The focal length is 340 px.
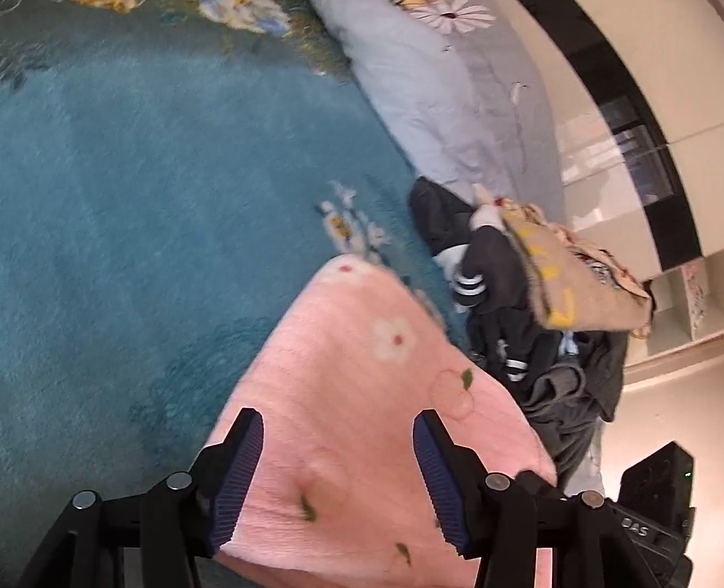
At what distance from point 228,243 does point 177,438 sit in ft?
0.442

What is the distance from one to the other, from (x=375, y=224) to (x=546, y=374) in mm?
284

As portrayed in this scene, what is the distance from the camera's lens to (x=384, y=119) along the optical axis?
0.482m

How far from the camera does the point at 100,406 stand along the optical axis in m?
0.127

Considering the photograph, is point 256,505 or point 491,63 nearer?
point 256,505

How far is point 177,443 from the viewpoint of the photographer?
0.150 metres

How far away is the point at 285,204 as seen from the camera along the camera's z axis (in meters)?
0.278

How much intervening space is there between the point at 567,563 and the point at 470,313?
16.13 inches

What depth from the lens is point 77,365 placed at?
0.124 m

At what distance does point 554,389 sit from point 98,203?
1.639ft

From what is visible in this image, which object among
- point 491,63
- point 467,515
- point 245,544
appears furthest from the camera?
point 491,63

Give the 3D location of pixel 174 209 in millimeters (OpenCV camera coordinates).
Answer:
(-124, -59, 198)

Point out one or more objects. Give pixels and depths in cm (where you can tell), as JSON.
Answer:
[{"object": "pale blue quilt", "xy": [430, 102], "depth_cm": 47.0}, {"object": "pink fleece garment", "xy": [358, 434]}, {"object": "blue floral blanket", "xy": [82, 240], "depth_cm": 14.4}]

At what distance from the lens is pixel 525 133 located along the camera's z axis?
0.766 metres

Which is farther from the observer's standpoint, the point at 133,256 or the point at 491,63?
the point at 491,63

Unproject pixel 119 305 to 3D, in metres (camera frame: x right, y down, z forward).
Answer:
(-0.134, 0.003, 0.153)

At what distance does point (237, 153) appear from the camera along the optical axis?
256 mm

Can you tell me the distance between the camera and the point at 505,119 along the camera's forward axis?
744 millimetres
